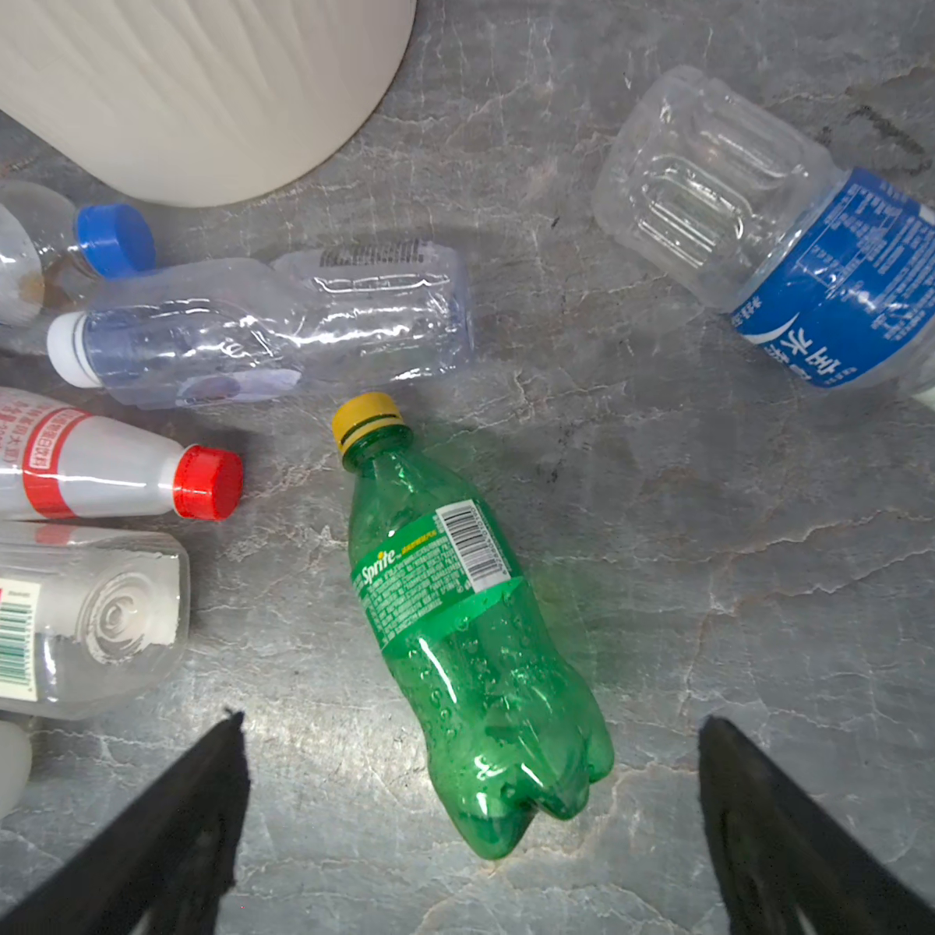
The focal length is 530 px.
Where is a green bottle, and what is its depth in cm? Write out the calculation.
Pixel: (501, 703)
Opposite edges: (334, 417), (554, 817)
Span in pixels = √((554 - 334)² + (817 - 417)²) = 457 px
Real span ≈ 15.8 cm
Depth = focal length × real span / span in pixels = 530 × 15.8 / 457 = 18.3 cm
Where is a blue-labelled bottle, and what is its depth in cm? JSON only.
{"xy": [834, 267], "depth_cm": 17.6}
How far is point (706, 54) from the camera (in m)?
0.256
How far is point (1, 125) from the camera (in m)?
0.298
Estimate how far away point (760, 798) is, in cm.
7.4
